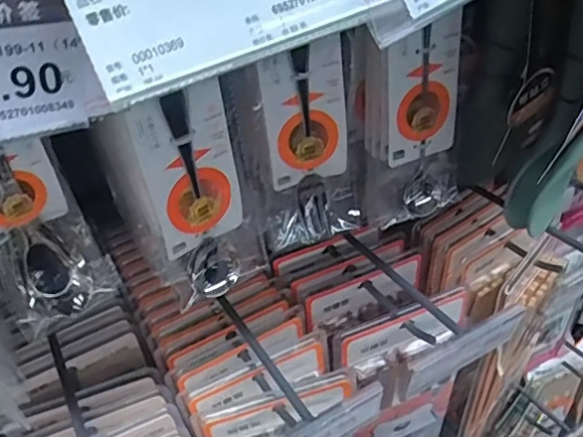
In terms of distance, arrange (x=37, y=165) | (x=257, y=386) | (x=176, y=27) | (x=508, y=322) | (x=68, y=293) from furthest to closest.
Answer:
(x=257, y=386) → (x=508, y=322) → (x=68, y=293) → (x=37, y=165) → (x=176, y=27)

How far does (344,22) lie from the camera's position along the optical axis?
0.179m

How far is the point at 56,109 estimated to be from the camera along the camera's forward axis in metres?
0.171

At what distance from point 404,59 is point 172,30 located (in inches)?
9.84

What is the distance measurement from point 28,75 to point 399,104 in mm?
282

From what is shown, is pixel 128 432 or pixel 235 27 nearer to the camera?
pixel 235 27

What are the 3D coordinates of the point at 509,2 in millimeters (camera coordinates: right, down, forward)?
(136, -135, 352)

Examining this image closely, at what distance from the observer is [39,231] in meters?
0.336

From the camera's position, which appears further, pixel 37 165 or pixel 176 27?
pixel 37 165

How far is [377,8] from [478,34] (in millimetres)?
253

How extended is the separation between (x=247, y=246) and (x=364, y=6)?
0.827ft

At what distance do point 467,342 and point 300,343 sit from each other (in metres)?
0.142

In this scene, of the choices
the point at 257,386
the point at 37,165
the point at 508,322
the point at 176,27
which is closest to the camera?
the point at 176,27

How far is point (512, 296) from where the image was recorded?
535 millimetres

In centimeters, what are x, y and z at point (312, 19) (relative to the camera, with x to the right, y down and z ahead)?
(0.7, -6.2, 17.5)

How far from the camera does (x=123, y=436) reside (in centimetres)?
42.4

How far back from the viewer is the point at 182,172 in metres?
0.333

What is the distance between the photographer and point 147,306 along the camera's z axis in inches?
20.24

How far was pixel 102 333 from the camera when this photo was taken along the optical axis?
498mm

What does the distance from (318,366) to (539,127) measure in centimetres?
25.2

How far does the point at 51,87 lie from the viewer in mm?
167

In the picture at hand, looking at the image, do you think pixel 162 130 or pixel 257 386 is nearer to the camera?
pixel 162 130

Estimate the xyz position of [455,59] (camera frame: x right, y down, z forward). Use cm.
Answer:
(11.5, -11.2, 39.5)
